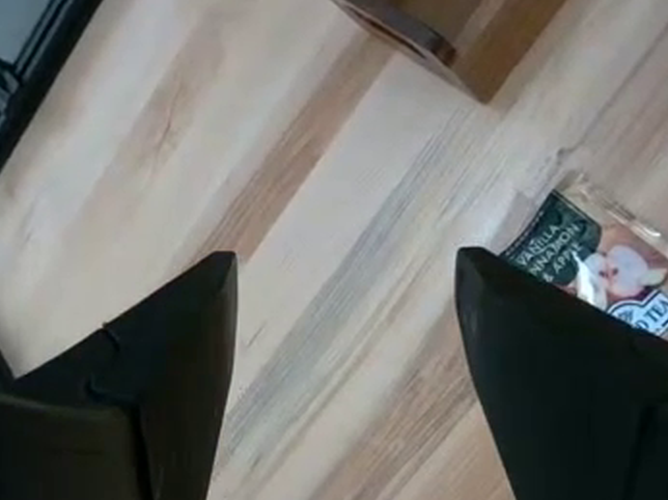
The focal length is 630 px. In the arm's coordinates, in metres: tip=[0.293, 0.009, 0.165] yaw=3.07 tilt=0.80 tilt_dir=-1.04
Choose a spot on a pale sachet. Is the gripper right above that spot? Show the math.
Pale sachet: pixel (609, 273)
Spot straight below the gripper: (537, 321)
Offset right in the picture ≈ 0.029 m
Offset up in the picture ≈ 0.017 m
Picture right, in the arm's axes = (cos(yaw), sin(yaw)) = (cos(3.07), sin(3.07)) = (-0.997, 0.072)
Picture up, in the arm's axes = (-sin(yaw), cos(yaw)) = (-0.072, -0.997)
Move = offset right × picture right + offset up × picture up = 0.029 × (-0.997, 0.072) + 0.017 × (-0.072, -0.997) = (-0.030, -0.015) m
Goal = tip + move = (0.293, 0.009) + (-0.030, -0.015) = (0.263, -0.006) m
Distance to move = √((-0.030)² + (-0.015)²) = 0.034 m
Lined up (within 0.02 m)? 0.034 ≥ 0.02, so no
